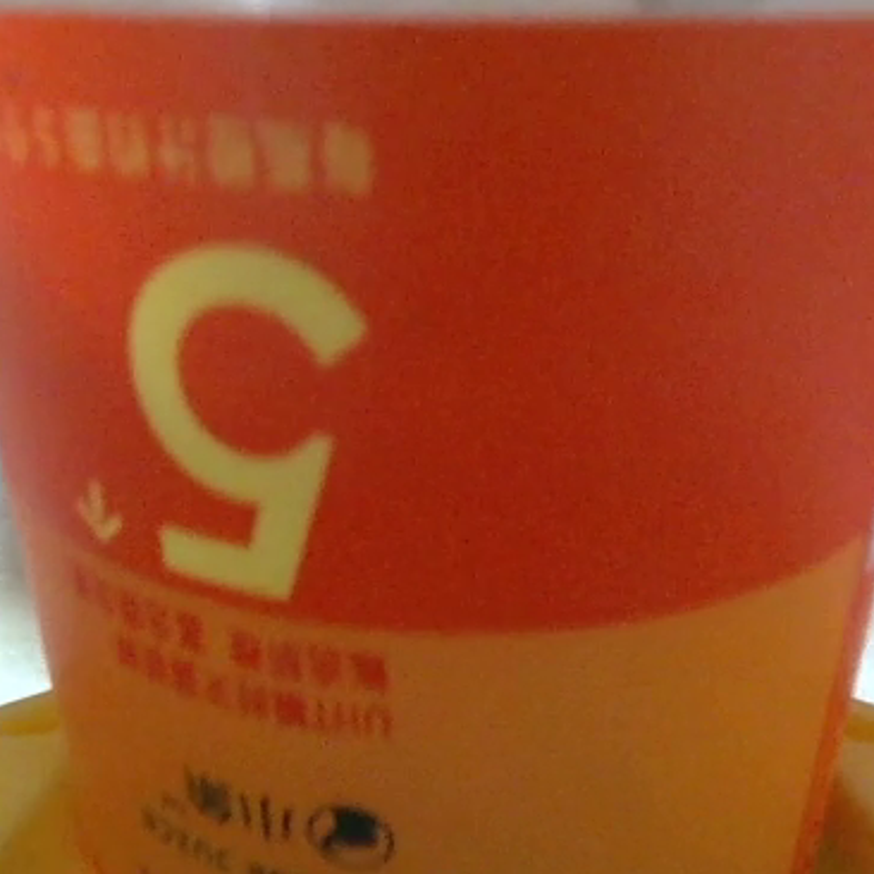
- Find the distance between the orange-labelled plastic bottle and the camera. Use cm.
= 4.3
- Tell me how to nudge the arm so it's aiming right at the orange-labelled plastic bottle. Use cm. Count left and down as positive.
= 0.0, -5.2
